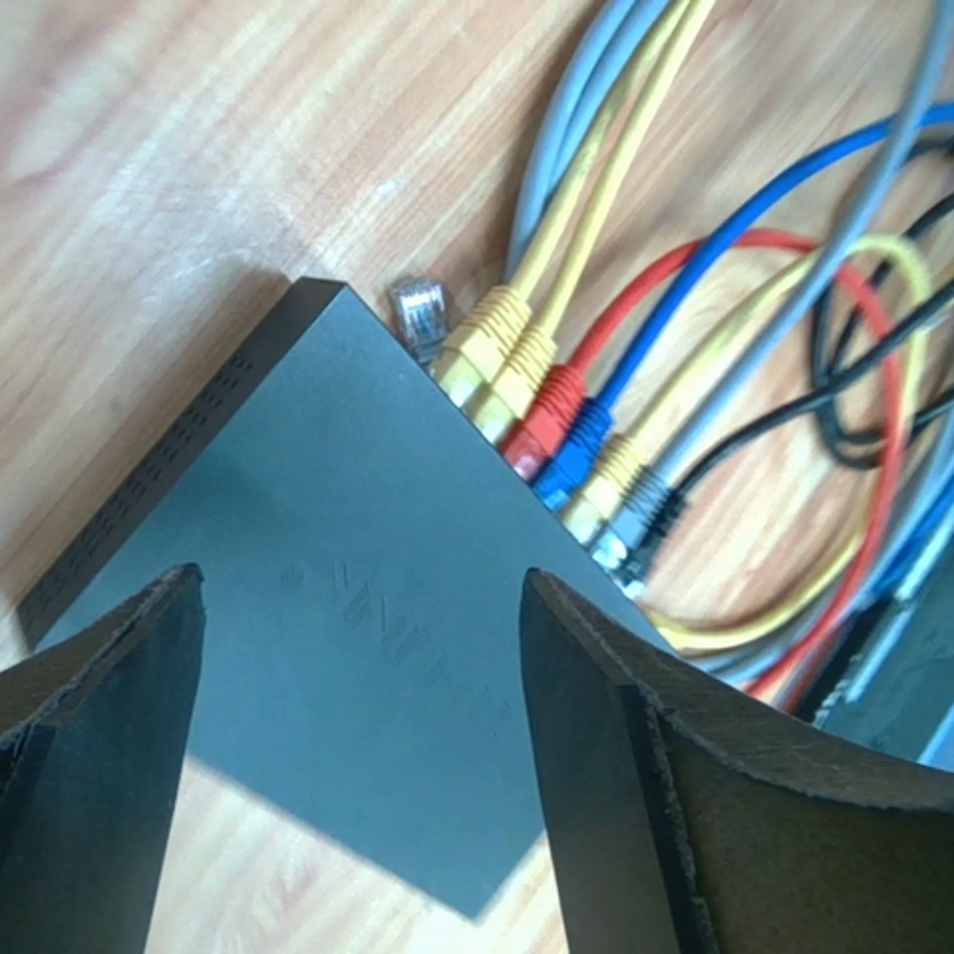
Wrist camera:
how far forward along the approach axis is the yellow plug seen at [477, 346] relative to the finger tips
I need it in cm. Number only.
7.6

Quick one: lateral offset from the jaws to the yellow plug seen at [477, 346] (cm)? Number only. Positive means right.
2.7

